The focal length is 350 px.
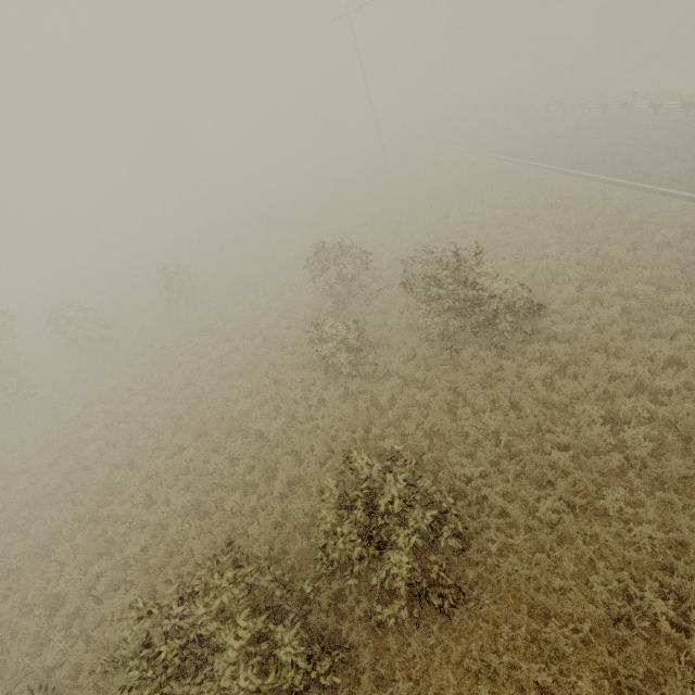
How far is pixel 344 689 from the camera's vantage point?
6277 mm

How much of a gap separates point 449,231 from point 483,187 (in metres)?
5.95

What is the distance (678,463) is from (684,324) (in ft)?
15.8

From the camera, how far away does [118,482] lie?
39.9 feet

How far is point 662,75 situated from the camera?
28.9 meters

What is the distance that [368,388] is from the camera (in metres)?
11.7

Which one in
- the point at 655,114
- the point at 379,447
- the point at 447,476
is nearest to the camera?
the point at 447,476

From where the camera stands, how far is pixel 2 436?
56.6 ft

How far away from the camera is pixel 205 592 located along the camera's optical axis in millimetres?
5598

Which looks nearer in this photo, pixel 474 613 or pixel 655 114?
pixel 474 613

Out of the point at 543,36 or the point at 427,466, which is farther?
the point at 543,36

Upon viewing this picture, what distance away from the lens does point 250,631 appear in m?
5.64

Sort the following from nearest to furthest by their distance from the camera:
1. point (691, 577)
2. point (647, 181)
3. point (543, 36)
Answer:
1. point (691, 577)
2. point (647, 181)
3. point (543, 36)

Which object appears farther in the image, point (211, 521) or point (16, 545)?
point (16, 545)

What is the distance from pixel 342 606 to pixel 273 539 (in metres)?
2.36

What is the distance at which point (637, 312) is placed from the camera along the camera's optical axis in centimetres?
1020

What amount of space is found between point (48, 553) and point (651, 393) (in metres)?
17.6

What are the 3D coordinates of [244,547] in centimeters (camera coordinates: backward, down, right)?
(-873, 504, -258)

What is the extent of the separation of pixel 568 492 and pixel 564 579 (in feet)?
5.63
